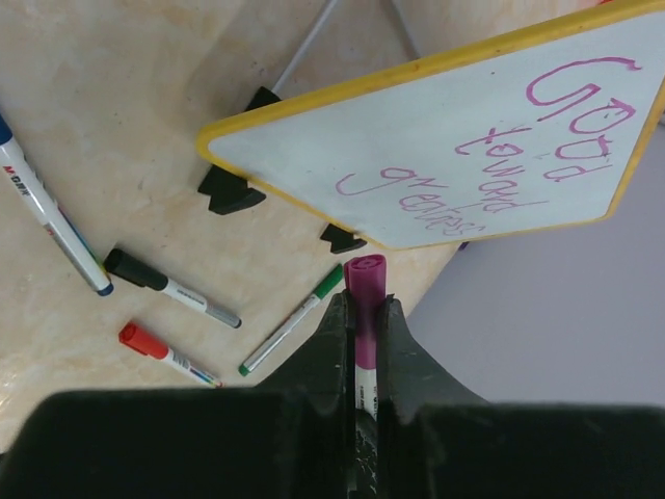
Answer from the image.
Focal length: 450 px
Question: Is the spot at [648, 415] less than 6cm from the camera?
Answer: Yes

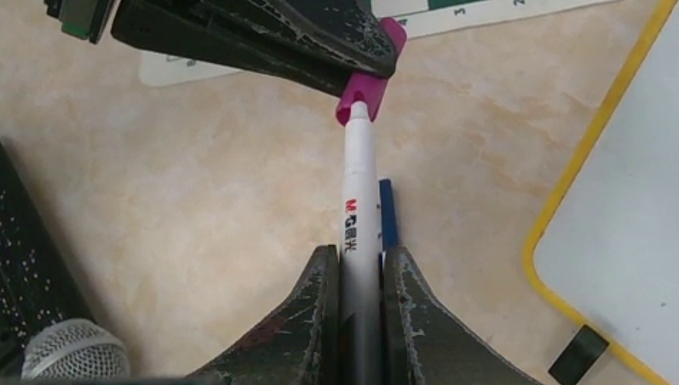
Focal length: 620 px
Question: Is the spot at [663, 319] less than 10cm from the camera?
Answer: No

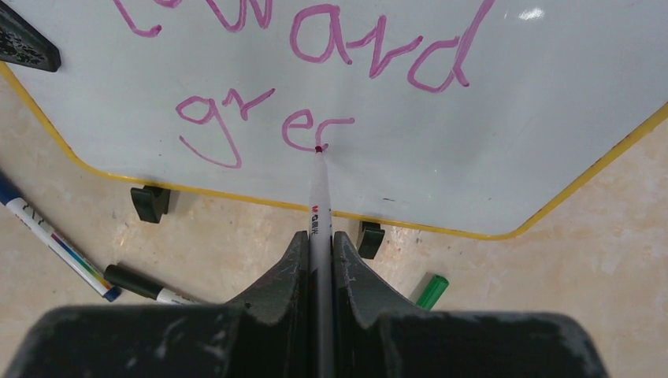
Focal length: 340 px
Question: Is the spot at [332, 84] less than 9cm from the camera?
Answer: No

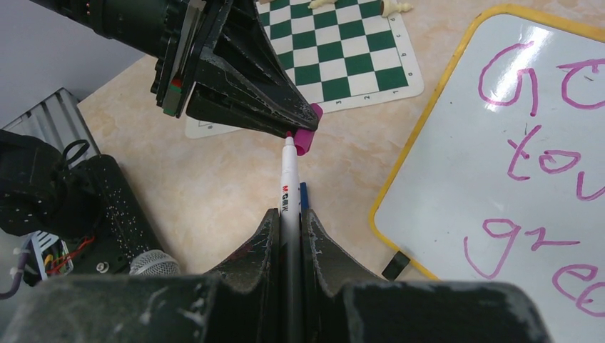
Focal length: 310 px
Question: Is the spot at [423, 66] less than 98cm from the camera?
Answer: Yes

